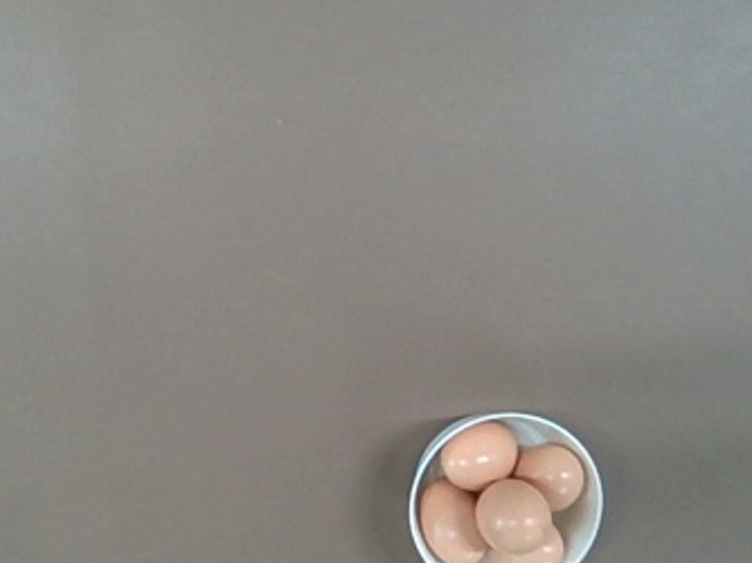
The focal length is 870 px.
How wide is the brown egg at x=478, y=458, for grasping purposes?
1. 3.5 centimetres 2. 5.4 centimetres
1
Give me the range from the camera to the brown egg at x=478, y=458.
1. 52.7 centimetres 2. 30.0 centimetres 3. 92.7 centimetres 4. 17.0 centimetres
1
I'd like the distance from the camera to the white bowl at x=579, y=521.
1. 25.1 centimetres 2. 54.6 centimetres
2
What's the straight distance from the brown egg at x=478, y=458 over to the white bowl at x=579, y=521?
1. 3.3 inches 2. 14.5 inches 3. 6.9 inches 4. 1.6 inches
1
